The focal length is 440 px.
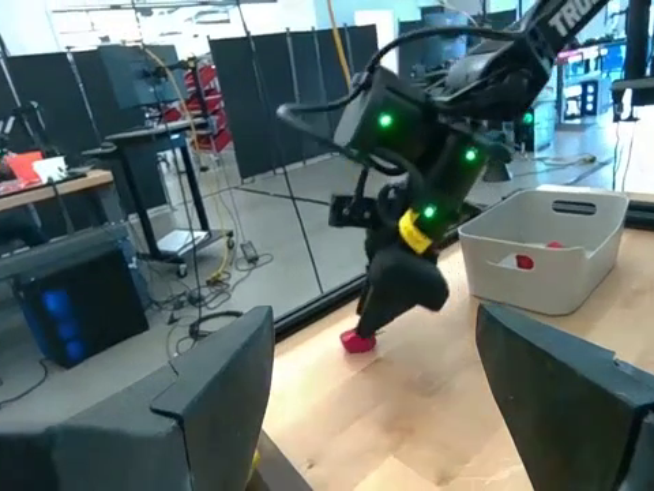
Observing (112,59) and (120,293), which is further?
(112,59)

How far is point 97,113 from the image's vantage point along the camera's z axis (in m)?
3.60

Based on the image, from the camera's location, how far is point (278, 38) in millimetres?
5065

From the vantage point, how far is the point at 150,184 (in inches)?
144.21

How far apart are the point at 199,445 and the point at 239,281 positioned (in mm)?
3076

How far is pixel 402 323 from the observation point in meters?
0.51

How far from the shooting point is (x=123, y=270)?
258.9 centimetres

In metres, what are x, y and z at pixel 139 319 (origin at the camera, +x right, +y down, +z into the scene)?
(-1.134, 0.451, 2.675)

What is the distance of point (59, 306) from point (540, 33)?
261.6 centimetres

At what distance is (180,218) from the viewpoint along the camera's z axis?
3.84m

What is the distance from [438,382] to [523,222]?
0.34 m

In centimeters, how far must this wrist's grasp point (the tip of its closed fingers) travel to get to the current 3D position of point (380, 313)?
30.4

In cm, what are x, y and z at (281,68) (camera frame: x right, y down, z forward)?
(-52.6, -203.9, 512.4)

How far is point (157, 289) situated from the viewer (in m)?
3.20

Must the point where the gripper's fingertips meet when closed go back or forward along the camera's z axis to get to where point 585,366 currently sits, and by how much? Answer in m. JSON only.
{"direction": "back", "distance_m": 0.039}

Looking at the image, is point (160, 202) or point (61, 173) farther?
point (160, 202)

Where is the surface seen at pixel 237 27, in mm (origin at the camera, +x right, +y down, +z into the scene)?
(-924, -2253, 4592)

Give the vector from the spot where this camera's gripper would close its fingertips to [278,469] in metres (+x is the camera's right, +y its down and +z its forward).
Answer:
(-0.045, 0.134, 0.193)

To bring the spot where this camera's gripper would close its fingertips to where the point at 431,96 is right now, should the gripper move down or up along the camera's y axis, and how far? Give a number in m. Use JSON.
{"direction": "up", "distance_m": 0.148}

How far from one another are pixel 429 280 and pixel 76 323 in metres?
2.57

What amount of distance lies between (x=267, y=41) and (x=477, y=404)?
17.261 feet

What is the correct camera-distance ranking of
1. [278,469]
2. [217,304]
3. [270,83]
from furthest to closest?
[270,83]
[217,304]
[278,469]

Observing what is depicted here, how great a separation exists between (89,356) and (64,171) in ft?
3.57

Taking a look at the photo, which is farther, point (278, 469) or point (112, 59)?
point (112, 59)

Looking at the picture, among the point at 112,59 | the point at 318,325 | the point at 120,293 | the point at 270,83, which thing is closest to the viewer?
the point at 318,325

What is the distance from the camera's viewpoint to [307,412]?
39.8 centimetres

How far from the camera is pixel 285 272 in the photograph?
3.10m
